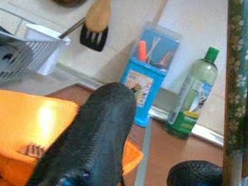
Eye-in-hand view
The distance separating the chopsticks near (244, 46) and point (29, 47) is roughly 57.5 cm.
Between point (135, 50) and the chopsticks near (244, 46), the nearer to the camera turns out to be the chopsticks near (244, 46).
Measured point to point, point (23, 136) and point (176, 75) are 52.2 cm apart.
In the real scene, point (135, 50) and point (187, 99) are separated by 18.3 cm, point to point.
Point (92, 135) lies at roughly 7.1 cm from the camera.
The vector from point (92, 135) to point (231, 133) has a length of 5.4 cm.
